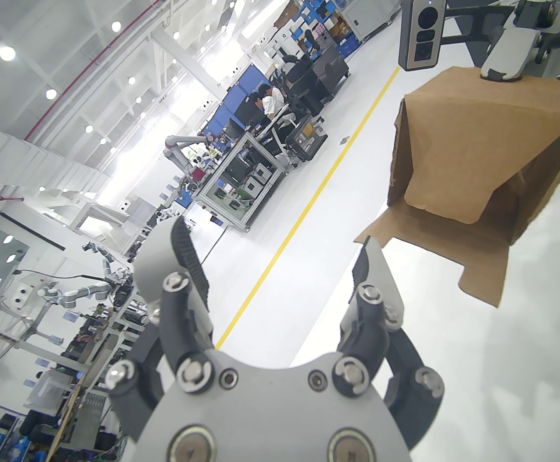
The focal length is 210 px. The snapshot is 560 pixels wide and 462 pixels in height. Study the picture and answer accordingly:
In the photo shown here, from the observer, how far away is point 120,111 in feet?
23.63

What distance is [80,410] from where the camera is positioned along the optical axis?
2.76 metres

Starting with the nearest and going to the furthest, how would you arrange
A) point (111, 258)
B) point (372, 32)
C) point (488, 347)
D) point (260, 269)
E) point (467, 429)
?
point (467, 429) → point (488, 347) → point (260, 269) → point (111, 258) → point (372, 32)

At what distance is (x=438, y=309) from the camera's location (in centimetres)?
38.5

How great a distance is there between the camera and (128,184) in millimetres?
7956

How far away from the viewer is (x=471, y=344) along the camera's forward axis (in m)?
0.32

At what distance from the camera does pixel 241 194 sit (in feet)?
10.59

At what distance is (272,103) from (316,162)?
4.582 ft

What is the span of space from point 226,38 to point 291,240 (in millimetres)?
9167

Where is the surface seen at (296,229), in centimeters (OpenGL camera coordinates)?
(25.1, 4.5, -223.1)

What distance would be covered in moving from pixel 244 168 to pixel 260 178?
0.69m

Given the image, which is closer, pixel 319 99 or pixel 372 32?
pixel 319 99

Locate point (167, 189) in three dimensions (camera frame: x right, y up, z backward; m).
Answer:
(-4.050, 1.701, -7.894)

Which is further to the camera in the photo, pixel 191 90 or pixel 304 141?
pixel 191 90

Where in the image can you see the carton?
(473, 162)

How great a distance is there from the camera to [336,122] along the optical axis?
3075 millimetres

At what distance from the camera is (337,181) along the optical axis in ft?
7.12

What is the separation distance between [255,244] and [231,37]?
8795 mm
